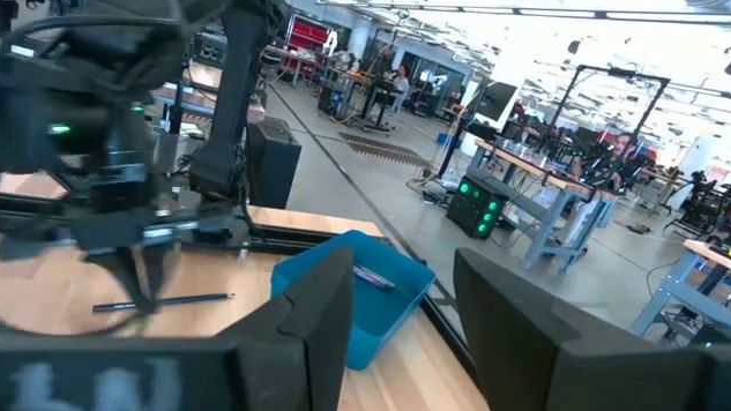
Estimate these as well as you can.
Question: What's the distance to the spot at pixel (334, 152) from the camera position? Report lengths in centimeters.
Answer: The depth is 467.3 cm.

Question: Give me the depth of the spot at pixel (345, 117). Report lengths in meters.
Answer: Looks like 6.116 m.

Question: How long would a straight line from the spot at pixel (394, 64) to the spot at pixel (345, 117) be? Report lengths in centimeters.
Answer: Best guess: 113.2 cm.

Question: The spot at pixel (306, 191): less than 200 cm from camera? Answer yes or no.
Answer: no

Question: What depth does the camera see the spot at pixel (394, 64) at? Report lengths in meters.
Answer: Estimated at 5.696 m.

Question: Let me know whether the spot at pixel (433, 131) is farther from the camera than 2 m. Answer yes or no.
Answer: yes

